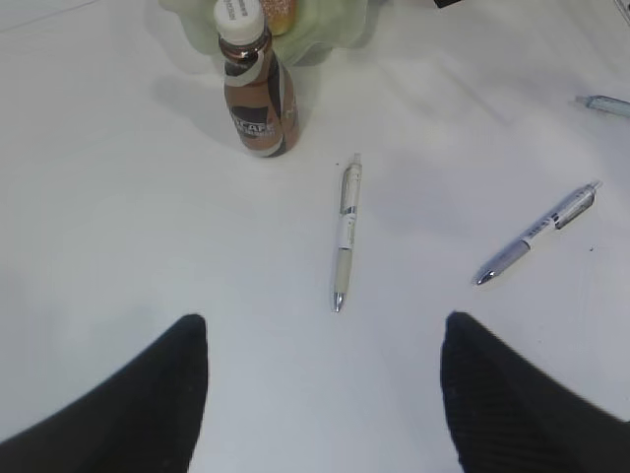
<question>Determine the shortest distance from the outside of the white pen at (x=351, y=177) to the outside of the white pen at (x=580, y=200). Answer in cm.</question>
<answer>10.4</answer>
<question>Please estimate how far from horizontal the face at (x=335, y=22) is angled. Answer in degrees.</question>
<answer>25</answer>
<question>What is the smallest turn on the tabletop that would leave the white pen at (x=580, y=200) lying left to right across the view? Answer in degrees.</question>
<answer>38</answer>
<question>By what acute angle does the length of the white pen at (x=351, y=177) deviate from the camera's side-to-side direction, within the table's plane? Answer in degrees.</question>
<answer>83</answer>
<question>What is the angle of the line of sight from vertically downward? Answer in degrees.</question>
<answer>18</answer>
